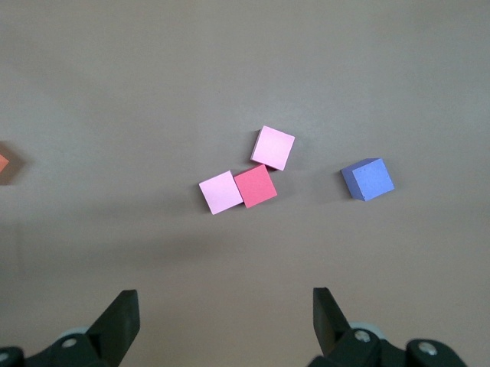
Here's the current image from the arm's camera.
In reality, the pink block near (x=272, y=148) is 0.061 m wide.
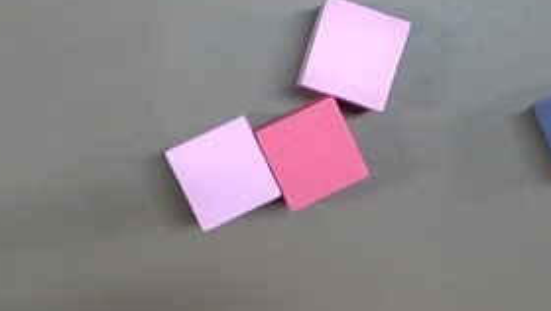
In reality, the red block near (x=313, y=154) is 0.058 m wide.
